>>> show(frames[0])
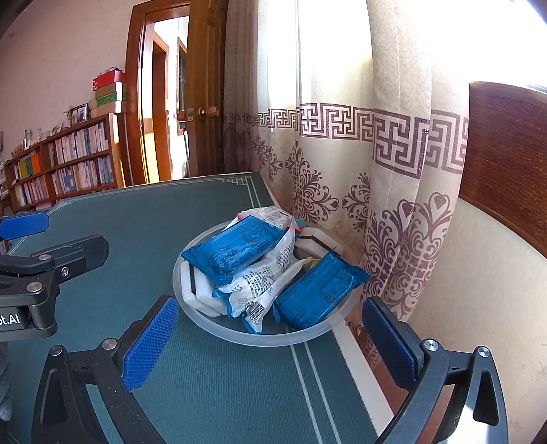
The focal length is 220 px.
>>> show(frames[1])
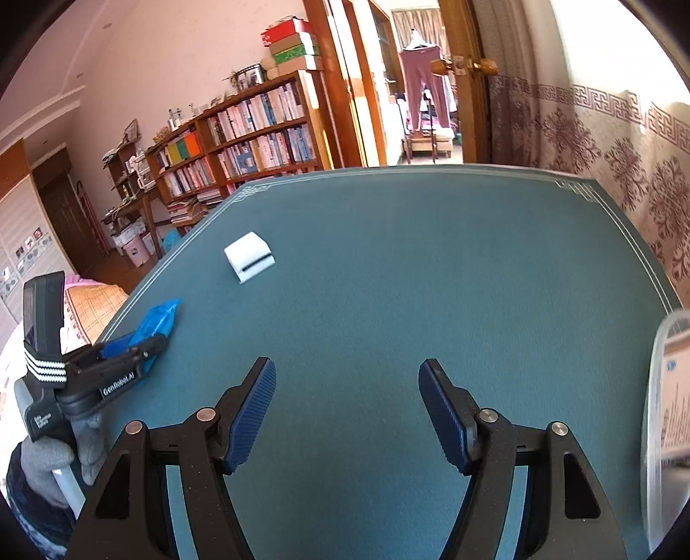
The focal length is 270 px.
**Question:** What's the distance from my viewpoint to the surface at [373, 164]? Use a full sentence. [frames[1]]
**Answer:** From where the picture was taken, the surface at [373, 164] is about 152.5 centimetres away.

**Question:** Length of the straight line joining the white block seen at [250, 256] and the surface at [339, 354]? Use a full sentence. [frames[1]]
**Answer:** As the crow flies, the white block seen at [250, 256] to the surface at [339, 354] is 15.2 centimetres.

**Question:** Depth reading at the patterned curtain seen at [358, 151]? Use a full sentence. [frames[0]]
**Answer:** Looking through the camera, the patterned curtain seen at [358, 151] is about 29.2 centimetres away.

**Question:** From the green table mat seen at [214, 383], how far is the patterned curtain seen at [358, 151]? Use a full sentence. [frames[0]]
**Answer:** The green table mat seen at [214, 383] and the patterned curtain seen at [358, 151] are 33.3 centimetres apart.

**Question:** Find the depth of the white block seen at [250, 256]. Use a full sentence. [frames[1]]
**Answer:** The white block seen at [250, 256] has a depth from the camera of 27.2 centimetres.

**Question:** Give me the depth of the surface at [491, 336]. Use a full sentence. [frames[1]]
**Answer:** As far as I can tell, the surface at [491, 336] is 17.0 centimetres from the camera.

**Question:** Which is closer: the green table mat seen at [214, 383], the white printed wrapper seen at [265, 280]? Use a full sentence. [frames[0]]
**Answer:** Between the green table mat seen at [214, 383] and the white printed wrapper seen at [265, 280], the one that comes first in depth is the green table mat.

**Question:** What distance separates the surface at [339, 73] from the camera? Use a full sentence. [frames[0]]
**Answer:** The camera sees the surface at [339, 73] at a depth of 24.3 centimetres.

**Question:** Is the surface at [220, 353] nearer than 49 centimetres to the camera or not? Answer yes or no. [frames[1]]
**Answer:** yes

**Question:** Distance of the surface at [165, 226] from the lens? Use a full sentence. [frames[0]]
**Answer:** From where the picture was taken, the surface at [165, 226] is about 39.7 centimetres away.

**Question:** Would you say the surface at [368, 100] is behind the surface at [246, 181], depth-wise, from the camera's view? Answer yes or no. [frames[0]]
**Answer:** no

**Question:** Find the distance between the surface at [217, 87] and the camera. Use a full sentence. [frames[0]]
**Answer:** Looking through the camera, the surface at [217, 87] is about 96.1 centimetres away.

